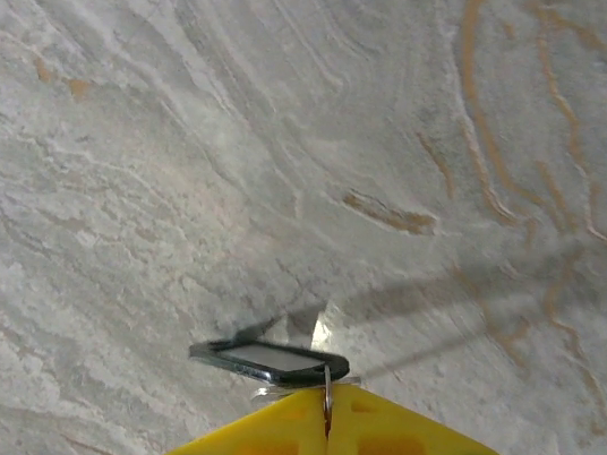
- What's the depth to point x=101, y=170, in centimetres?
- 10.9 cm
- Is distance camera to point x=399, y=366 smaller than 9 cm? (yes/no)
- no
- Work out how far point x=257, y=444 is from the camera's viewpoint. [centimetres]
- 7.1 cm
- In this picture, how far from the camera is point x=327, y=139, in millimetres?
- 102 mm
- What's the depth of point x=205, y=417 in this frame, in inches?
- 5.6 in
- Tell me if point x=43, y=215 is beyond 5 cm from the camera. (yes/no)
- yes
